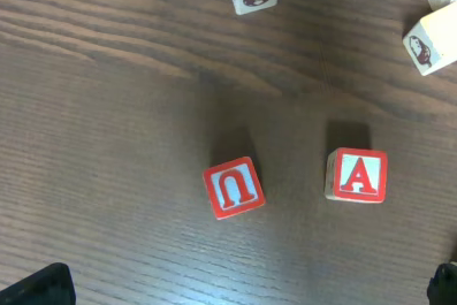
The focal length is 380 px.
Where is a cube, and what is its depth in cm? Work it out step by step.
Location: (446, 33)
Edges: (429, 15), (455, 60)
Apparent size = √((455 − 429)² + (60 − 15)²) = 52 px
Actual size ≈ 3.2 cm
Depth = focal length × actual size ÷ apparent size = 380 × 3.2 ÷ 52 = 23.4 cm
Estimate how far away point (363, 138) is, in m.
0.251
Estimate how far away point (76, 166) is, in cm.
25.2
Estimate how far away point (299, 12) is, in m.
0.265
